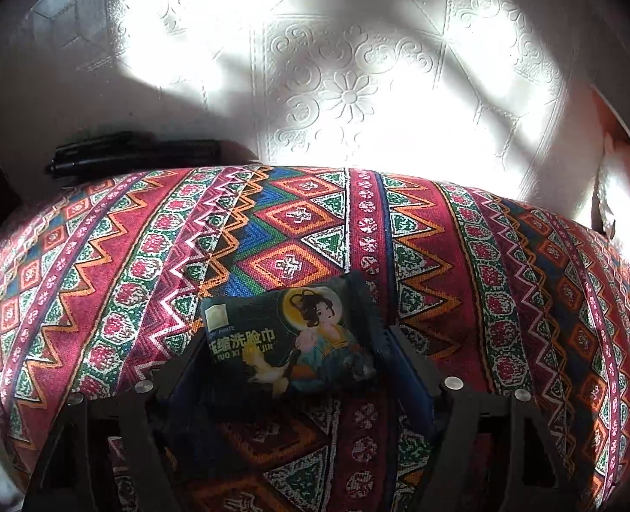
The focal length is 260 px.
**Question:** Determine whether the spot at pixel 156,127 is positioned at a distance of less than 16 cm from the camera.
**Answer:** Nope.

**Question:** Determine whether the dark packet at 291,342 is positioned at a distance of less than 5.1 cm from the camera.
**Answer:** Nope.

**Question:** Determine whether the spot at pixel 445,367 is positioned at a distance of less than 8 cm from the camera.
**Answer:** Nope.

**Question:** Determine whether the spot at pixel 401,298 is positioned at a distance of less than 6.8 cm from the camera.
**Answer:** Nope.

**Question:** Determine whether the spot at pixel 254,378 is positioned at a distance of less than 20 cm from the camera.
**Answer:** Yep.

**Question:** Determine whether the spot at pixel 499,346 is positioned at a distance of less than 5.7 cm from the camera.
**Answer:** Nope.

